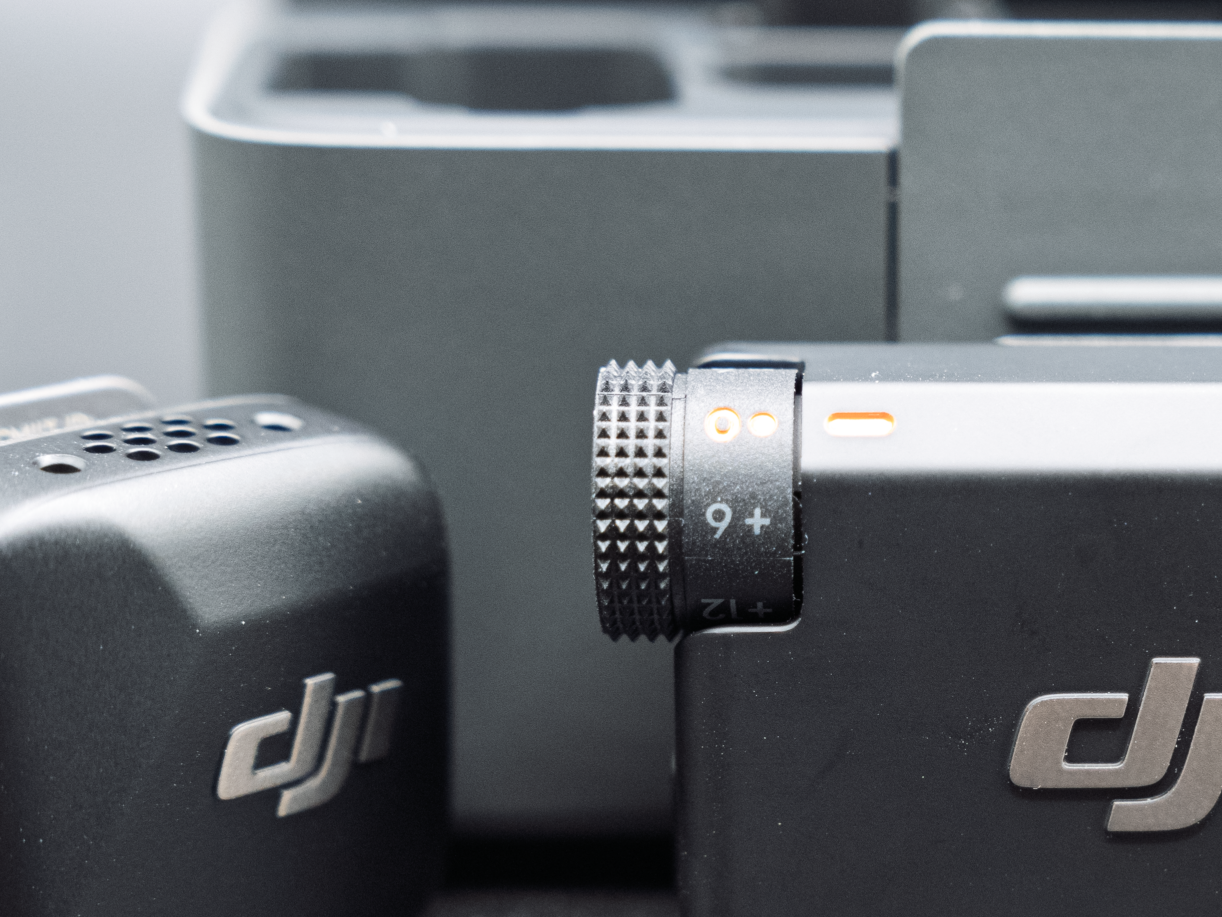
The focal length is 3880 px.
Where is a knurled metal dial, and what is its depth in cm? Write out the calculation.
Pixel: (633, 499)
Edge pixels: (633, 365), (636, 636)
Apparent size = √((636 - 633)² + (636 - 365)²) = 271 px
Real size ≈ 1.2 cm
Depth = focal length × real size / apparent size = 3880 × 1.2 / 271 = 17.2 cm
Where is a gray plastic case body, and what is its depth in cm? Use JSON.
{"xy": [809, 231], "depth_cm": 19.3}
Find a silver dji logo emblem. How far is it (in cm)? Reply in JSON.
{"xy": [1160, 745], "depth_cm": 17.8}
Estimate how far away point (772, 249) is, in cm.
19.3
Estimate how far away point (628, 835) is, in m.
0.204
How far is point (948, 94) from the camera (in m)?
0.192
